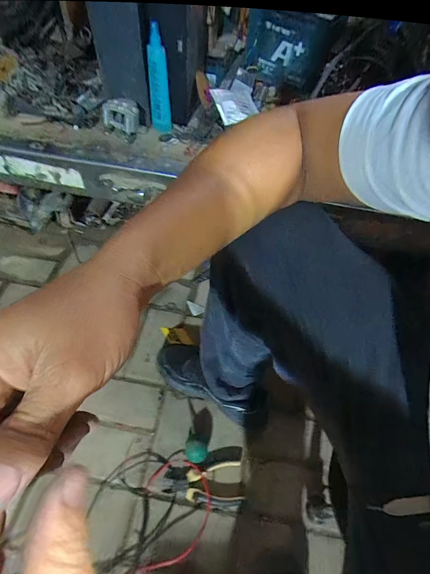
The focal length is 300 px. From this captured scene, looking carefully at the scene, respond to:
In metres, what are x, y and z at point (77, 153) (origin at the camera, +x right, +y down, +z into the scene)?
(-0.298, -0.290, 0.662)

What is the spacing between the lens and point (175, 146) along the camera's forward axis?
69.4 centimetres

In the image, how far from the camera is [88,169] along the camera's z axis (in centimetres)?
66.9

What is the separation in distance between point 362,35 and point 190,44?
512mm

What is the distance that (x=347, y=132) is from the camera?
23.0 cm

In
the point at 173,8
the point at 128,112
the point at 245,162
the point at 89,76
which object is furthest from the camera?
the point at 89,76

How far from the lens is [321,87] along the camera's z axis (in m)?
0.817

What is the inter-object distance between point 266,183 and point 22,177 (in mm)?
723

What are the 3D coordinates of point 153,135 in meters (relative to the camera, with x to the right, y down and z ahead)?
(-0.145, -0.357, 0.718)

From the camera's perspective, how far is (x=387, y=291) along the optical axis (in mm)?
335

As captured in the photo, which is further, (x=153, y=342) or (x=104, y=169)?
(x=153, y=342)

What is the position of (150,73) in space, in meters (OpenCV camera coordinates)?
(-0.138, -0.454, 0.648)

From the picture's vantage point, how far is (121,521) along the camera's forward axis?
54.9cm

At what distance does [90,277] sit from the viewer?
159mm

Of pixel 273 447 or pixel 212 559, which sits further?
pixel 273 447

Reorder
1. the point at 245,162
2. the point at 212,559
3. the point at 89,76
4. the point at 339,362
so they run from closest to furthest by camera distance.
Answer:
the point at 245,162, the point at 339,362, the point at 212,559, the point at 89,76

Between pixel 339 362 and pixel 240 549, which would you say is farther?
pixel 240 549

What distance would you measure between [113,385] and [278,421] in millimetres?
368

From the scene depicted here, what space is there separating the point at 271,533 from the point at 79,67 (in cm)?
111.9

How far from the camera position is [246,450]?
62.5 centimetres

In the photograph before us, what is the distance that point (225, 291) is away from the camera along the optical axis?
14.42 inches

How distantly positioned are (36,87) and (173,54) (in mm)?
383

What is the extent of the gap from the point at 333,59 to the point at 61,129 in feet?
2.378
